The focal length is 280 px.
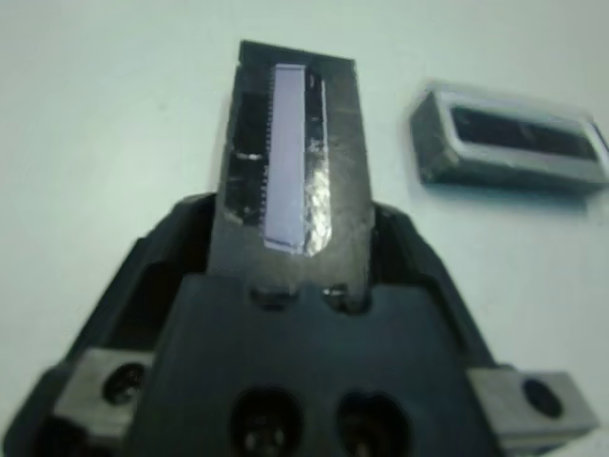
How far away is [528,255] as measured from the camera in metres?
0.13

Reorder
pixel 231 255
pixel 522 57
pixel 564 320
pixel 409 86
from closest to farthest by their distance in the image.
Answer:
pixel 231 255
pixel 564 320
pixel 409 86
pixel 522 57

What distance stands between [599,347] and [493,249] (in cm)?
6.4

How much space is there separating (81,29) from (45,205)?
0.10 m

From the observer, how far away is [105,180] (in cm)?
11.0

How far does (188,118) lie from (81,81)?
5.2 centimetres

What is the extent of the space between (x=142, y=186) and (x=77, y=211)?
0.02 meters

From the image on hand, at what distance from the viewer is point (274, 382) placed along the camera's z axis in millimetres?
42

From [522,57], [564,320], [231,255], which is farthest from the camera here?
[522,57]

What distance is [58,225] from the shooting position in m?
0.10

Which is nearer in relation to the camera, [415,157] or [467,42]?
[415,157]

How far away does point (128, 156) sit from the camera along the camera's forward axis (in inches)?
4.56

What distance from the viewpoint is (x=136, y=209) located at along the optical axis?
0.353 ft

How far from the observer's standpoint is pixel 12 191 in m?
0.10

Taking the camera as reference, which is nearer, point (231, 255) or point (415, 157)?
point (231, 255)

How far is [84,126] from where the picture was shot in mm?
117

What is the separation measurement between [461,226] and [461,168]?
0.03 metres

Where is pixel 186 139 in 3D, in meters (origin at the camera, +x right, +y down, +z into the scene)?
(-0.045, -0.040, 0.125)

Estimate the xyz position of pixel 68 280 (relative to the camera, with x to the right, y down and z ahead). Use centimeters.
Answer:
(-7.4, 1.7, 9.4)

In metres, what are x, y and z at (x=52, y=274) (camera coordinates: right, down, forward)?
(-0.079, 0.015, 0.094)

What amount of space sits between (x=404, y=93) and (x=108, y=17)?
0.17 metres

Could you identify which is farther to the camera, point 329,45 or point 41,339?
point 329,45

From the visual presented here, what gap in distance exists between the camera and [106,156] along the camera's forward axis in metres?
0.11
